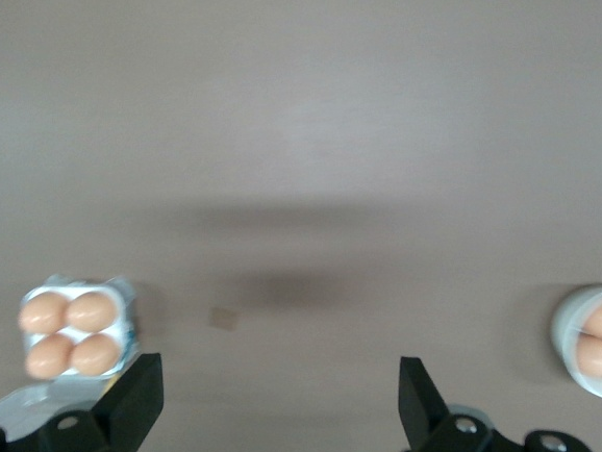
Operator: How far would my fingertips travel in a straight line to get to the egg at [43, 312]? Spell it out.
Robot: three hundred thirty-six millimetres
